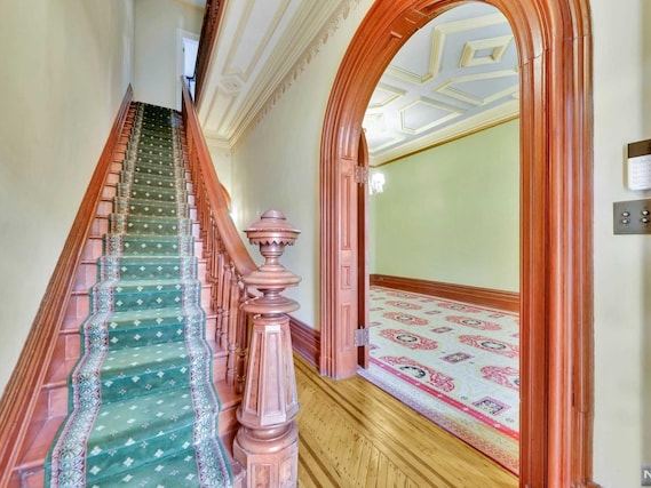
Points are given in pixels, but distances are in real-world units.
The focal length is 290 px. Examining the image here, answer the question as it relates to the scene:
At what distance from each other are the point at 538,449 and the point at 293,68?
145 inches

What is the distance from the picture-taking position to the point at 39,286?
1475mm

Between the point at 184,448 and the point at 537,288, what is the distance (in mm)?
1641

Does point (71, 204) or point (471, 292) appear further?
point (471, 292)

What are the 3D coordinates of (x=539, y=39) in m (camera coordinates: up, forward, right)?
(0.77, 1.11, 0.81)

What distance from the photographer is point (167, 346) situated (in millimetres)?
1746

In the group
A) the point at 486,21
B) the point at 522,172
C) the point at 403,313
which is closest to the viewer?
the point at 522,172

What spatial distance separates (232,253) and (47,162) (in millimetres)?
1081

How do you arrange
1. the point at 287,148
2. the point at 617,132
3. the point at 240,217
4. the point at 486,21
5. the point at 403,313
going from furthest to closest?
the point at 240,217 → the point at 403,313 → the point at 287,148 → the point at 486,21 → the point at 617,132

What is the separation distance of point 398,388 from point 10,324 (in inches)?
86.2

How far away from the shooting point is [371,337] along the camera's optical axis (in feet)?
11.0

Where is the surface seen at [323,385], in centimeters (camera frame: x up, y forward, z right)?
(-109, 227, -2)

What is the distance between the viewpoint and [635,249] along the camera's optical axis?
906 millimetres

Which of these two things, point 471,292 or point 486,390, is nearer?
point 486,390

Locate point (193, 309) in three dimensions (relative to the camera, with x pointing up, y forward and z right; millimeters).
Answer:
(-448, 2035, -902)

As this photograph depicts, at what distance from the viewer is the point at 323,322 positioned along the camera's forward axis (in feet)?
8.15

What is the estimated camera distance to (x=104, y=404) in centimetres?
144

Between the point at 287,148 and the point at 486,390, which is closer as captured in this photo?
the point at 486,390

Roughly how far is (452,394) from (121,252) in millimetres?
2723

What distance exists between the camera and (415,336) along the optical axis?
11.0 feet

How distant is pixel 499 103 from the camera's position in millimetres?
4080

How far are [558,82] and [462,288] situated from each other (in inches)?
174

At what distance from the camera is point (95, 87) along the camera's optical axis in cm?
261
